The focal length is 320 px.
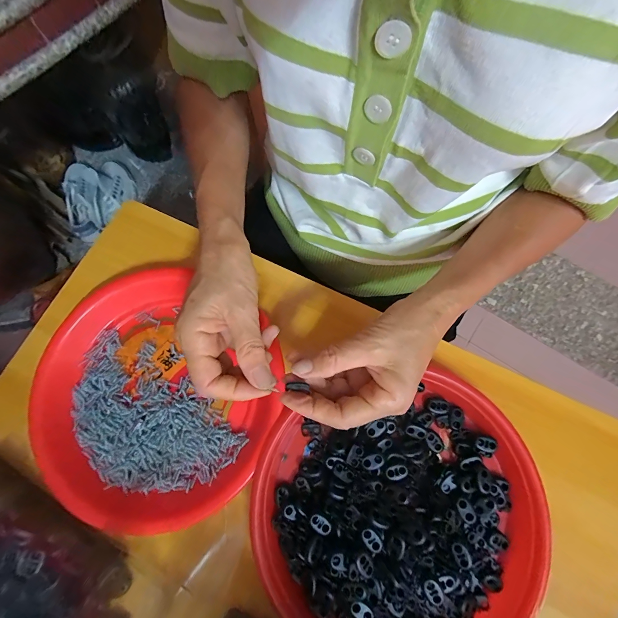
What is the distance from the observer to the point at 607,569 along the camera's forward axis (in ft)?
0.908

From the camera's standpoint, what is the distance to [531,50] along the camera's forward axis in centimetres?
14.3

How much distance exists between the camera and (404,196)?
25.4 cm

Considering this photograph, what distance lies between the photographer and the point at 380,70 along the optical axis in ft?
0.585

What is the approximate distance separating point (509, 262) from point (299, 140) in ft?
0.660

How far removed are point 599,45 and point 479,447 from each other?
282 millimetres

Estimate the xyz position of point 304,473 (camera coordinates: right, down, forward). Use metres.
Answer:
(-0.004, 0.149, 0.286)

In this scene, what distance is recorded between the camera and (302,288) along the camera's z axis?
1.098ft

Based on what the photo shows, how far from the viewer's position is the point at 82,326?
1.037 ft

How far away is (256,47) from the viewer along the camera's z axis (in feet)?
0.636

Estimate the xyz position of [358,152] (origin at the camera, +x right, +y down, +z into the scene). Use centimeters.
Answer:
(3.7, -11.7, 23.5)

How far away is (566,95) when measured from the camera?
15.4 centimetres

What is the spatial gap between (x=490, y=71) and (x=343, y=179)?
132 mm

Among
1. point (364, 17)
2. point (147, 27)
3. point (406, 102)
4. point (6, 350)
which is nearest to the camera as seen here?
point (364, 17)

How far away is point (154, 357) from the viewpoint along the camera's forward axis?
1.045 ft

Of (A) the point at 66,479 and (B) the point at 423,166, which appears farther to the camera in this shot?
(A) the point at 66,479

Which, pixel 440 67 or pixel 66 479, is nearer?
pixel 440 67

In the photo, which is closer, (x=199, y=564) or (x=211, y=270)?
(x=211, y=270)

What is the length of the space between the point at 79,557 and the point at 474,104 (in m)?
0.435

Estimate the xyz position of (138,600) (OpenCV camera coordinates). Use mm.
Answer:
(-144, 247, 267)

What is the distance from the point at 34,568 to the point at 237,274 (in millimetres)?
284

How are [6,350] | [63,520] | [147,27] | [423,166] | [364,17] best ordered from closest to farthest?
[364,17] → [423,166] → [63,520] → [147,27] → [6,350]

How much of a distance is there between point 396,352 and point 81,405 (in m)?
0.300
